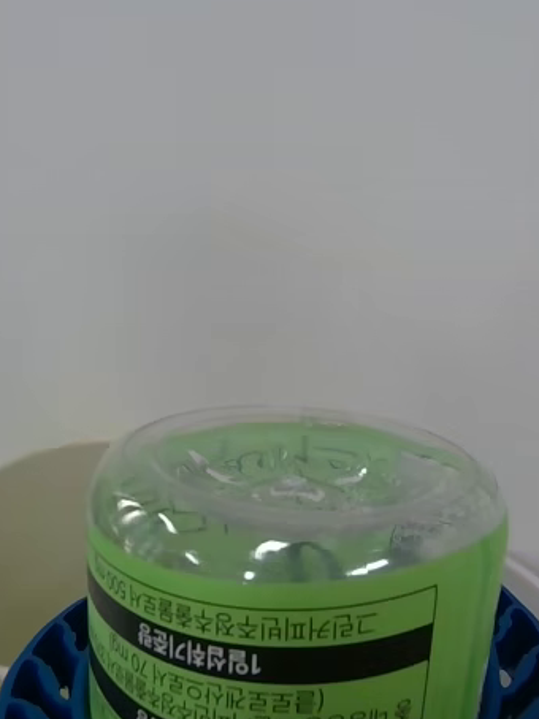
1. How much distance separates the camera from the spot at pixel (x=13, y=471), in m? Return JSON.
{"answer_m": 0.421}
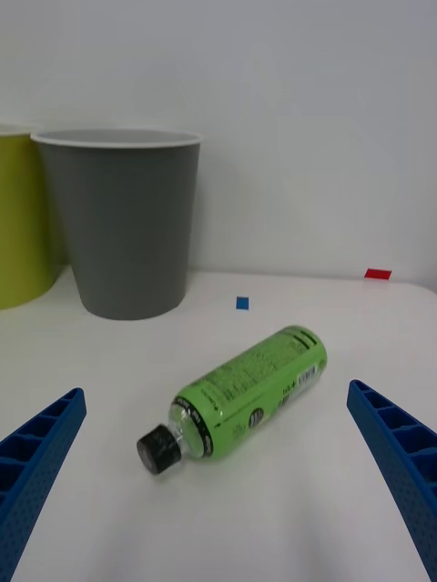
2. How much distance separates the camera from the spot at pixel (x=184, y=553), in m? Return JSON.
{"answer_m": 0.243}
